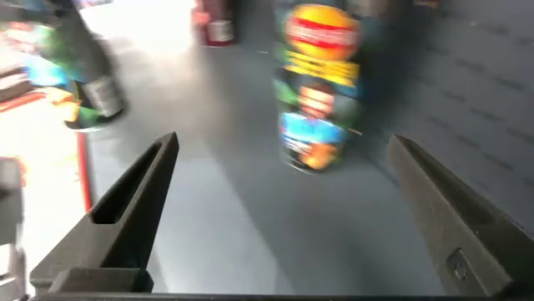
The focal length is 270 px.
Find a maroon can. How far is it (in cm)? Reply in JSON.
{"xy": [212, 12], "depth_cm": 45.2}
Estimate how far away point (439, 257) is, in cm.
8.6
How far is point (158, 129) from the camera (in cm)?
38.3
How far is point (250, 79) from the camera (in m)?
0.463
